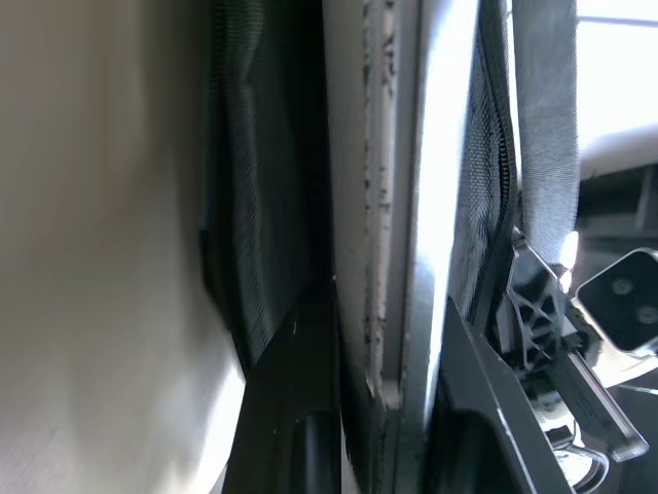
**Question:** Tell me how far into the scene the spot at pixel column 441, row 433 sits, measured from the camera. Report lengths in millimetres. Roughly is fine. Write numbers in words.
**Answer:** sixty millimetres

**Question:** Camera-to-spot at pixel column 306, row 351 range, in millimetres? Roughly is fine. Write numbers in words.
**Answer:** sixty-six millimetres

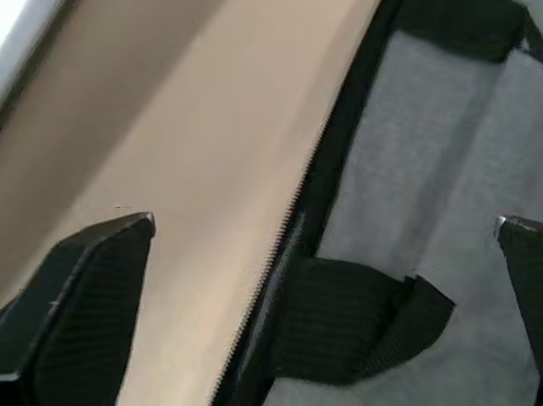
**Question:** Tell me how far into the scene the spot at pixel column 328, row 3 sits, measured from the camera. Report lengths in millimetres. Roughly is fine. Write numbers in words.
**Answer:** two hundred nine millimetres

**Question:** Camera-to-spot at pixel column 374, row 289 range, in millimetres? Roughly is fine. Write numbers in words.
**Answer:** one hundred fifty-five millimetres

